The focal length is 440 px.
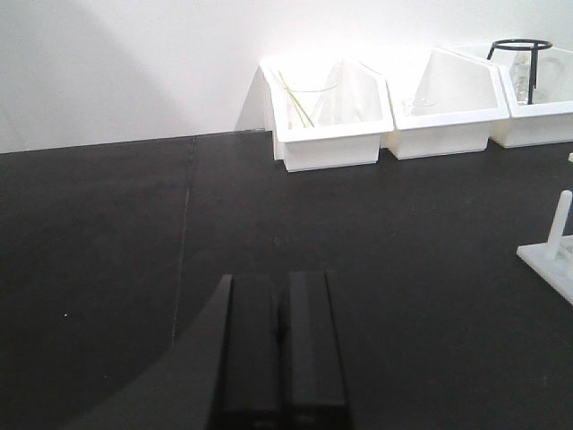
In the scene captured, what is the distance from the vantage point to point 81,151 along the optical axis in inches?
29.79

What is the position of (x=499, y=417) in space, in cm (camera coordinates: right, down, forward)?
(14.0, 14.0, 27.7)

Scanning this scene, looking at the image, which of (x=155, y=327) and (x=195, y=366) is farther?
(x=155, y=327)

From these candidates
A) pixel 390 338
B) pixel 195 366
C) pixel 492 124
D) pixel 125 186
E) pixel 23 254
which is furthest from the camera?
pixel 492 124

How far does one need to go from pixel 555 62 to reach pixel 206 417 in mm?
829

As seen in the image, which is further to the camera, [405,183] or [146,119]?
[146,119]

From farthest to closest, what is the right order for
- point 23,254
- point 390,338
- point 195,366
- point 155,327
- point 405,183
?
point 405,183, point 23,254, point 155,327, point 390,338, point 195,366

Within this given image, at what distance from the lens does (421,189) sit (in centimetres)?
55.3

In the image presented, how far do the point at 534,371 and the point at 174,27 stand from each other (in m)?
0.667

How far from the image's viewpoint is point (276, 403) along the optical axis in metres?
0.073

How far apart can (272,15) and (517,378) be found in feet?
2.042

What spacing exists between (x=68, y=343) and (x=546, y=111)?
637 millimetres

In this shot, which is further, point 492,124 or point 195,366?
point 492,124

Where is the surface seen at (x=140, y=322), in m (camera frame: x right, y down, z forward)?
(-0.114, 0.108, 0.372)

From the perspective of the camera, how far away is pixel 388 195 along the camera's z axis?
1.785 feet

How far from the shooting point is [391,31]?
2.508 feet

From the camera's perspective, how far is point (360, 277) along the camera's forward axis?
408mm

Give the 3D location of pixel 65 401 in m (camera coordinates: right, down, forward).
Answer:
(-0.146, 0.144, 0.307)

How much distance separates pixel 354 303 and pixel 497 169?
1.103 ft

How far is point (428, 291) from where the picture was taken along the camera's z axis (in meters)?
0.385

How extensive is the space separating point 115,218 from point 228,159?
20.8 cm

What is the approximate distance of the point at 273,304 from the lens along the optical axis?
0.326 ft

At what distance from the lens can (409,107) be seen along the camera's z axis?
0.807 meters
